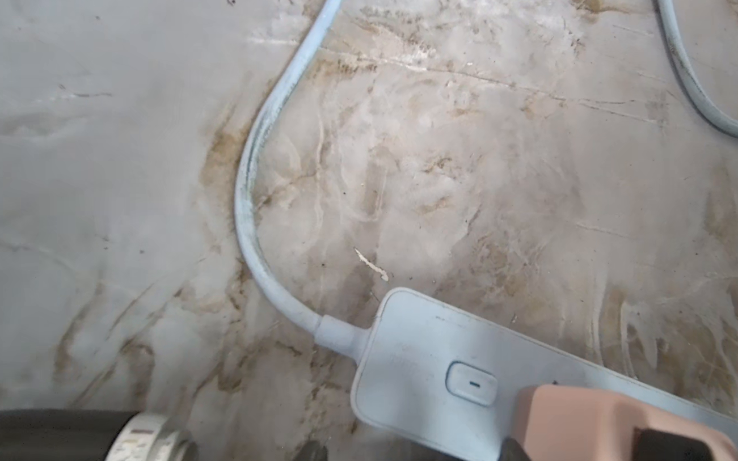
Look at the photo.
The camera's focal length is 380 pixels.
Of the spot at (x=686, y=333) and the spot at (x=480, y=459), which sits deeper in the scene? the spot at (x=686, y=333)
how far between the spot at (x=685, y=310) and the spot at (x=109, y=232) approx. 25.7 centimeters
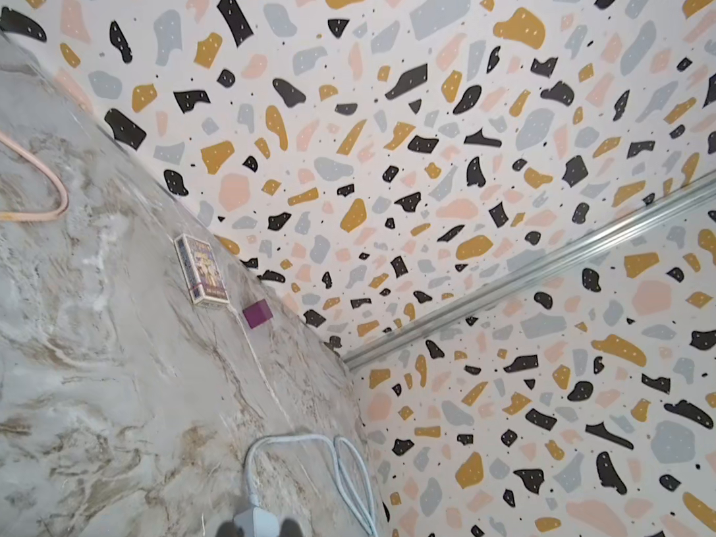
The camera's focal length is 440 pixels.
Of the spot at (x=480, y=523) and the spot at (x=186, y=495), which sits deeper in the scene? the spot at (x=480, y=523)
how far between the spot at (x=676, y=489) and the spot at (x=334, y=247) approx. 58.4 centimeters
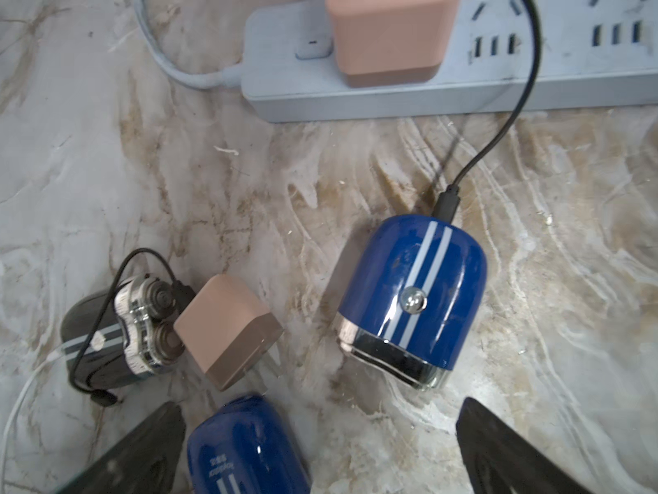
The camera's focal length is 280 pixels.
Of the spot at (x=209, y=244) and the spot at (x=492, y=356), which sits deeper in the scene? the spot at (x=209, y=244)
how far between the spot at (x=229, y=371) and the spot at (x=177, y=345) approx. 4.1 centimeters
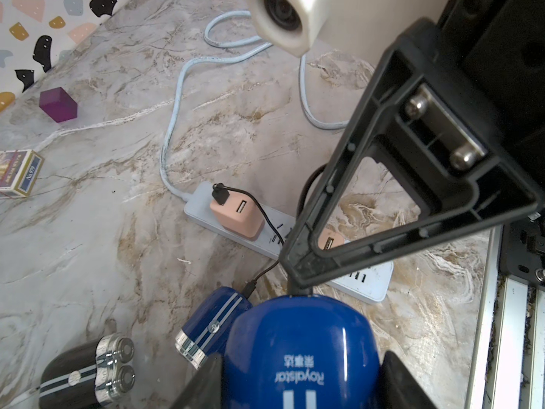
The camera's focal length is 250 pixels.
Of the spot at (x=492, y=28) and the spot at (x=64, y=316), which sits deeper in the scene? the spot at (x=64, y=316)
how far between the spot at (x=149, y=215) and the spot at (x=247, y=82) approx. 23.9 centimeters
